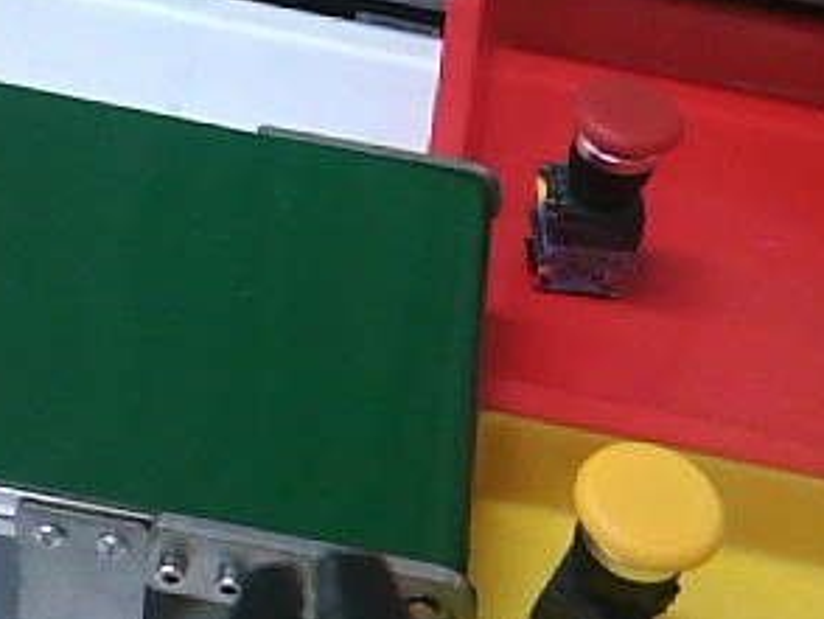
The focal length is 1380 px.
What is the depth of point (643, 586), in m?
0.350
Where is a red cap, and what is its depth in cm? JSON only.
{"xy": [629, 121], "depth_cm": 45.5}
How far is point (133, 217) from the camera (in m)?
0.402
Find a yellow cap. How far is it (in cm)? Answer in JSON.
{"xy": [646, 505], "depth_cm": 34.5}
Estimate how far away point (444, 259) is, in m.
0.408
